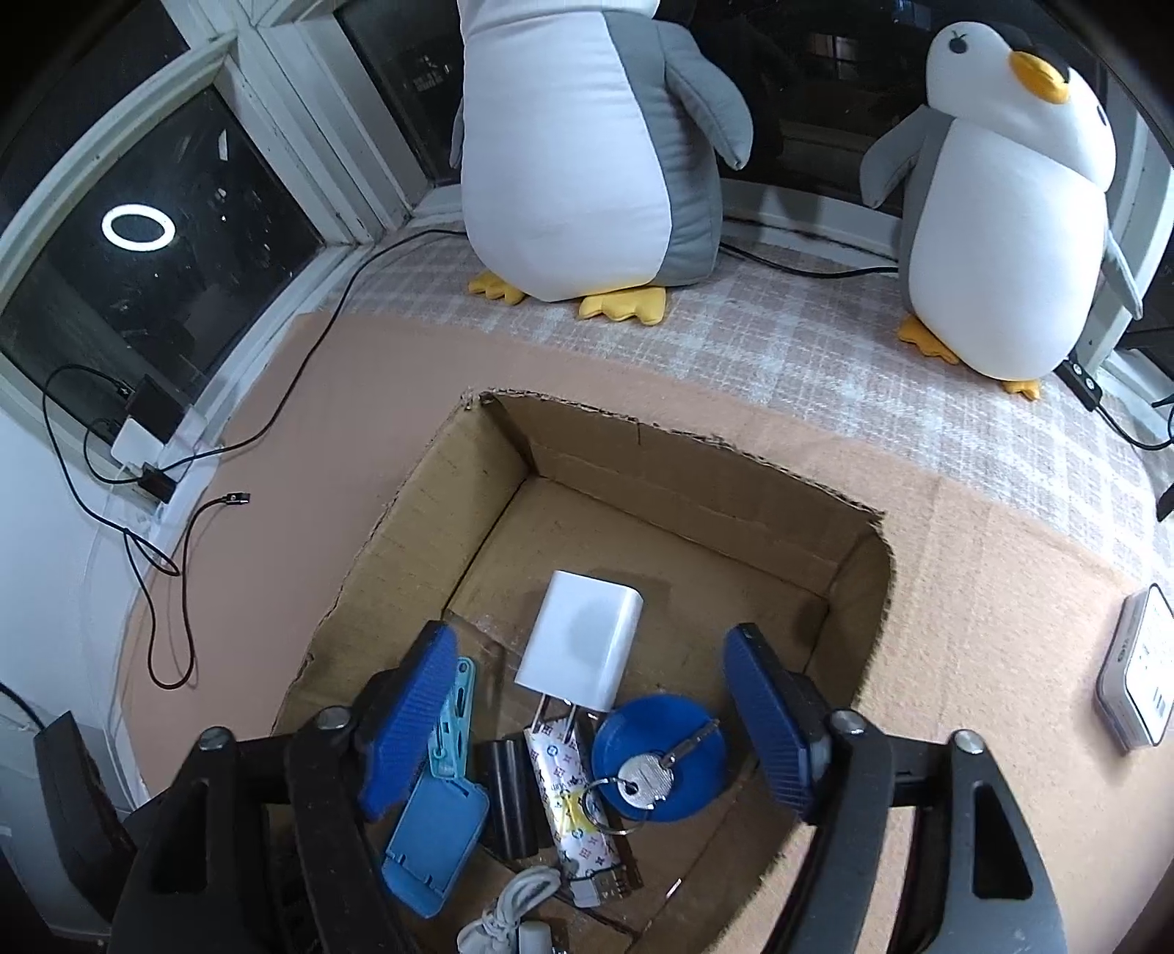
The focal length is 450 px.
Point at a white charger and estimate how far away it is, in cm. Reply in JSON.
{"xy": [584, 639], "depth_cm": 15.7}
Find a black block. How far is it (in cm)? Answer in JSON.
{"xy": [507, 793], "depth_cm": 15.0}
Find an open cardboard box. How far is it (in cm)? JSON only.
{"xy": [426, 514], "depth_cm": 17.8}
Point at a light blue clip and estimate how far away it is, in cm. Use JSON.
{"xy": [452, 723], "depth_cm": 16.2}
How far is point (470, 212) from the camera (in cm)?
24.9
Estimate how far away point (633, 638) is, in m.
0.176
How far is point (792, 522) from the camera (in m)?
0.143
